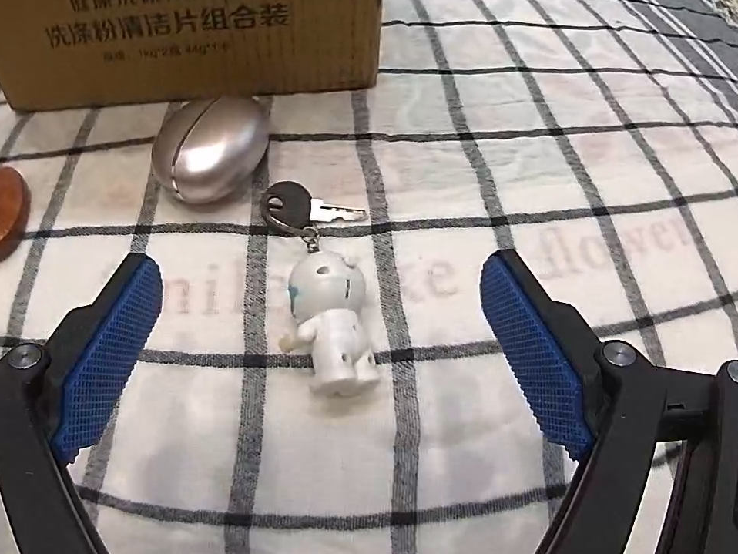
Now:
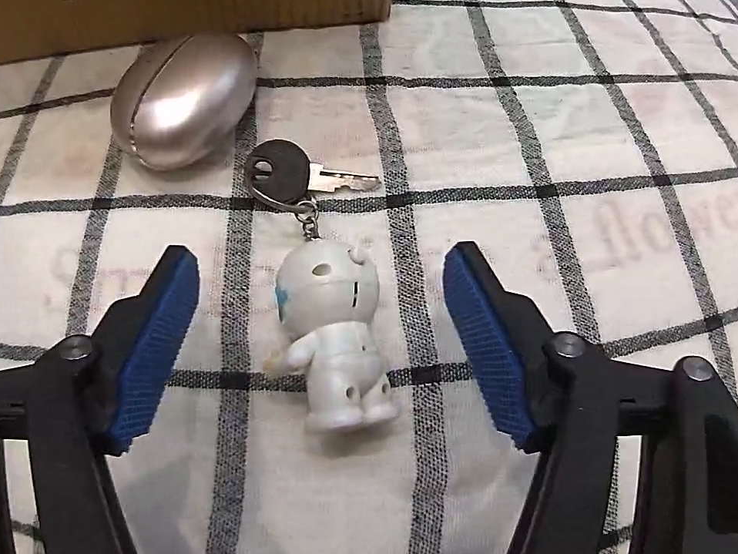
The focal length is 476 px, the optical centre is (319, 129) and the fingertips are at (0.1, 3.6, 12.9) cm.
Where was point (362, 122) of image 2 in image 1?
[352, 169]
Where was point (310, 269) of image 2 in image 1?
[314, 270]
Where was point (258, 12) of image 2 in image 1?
[268, 79]
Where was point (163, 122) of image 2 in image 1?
[197, 165]
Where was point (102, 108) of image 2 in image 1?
[138, 153]
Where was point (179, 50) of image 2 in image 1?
[209, 109]
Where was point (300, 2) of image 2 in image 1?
[303, 72]
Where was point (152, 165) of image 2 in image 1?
[188, 199]
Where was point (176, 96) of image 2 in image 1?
[208, 146]
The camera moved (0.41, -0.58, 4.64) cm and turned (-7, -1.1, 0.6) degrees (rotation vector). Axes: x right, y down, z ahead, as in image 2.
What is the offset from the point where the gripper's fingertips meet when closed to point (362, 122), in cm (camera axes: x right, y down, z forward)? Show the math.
Same point in image 1: (352, 169)
Lens distortion: too large to triangulate
Depth ≈ 17.6 cm
Right of the camera = (x - centre x) * depth / focal length = (362 - 319) * 17.6 / 476 = 1.6 cm
Down from the camera = (y - centre y) * depth / focal length = (122 - 129) * 17.6 / 476 = -0.3 cm
Offset = (right, down, depth) - fingertips = (1.6, -0.3, 17.6) - (0.1, 3.6, 12.9) = (1.5, -3.9, 4.7) cm
Would closing now pinch that exact spot? no
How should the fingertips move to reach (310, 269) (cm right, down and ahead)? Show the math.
Same point in image 1: (314, 270)
Lens distortion: small
With the camera's turn undone = (314, 270) rotated by (7, 1.1, -0.6) degrees = (324, 209)
Disparity in y = 209 - 269 = -60 px
Pixels from centre = 209 - 129 = 80 px
Depth = (focal length * move down - pixels from centre * move ahead) / disparity = (476 * (-0.58) - 80 * 4.64) / (-60) = (-276.08 - 371.2) / (-60) = -647.28 / (-60) = 10.8 cm
Right of the camera = (x - centre x) * depth / focal length = (310 - 319) * 10.8 / 476 = -0.2 cm
Down from the camera = (y - centre y) * depth / focal length = (269 - 129) * 10.8 / 476 = 3.2 cm
Offset = (right, down, depth) - fingertips = (-0.2, 3.2, 10.8) - (0.1, 3.6, 12.9) = (-0.3, -0.4, -2.1) cm
Would closing now pinch that exact spot? yes
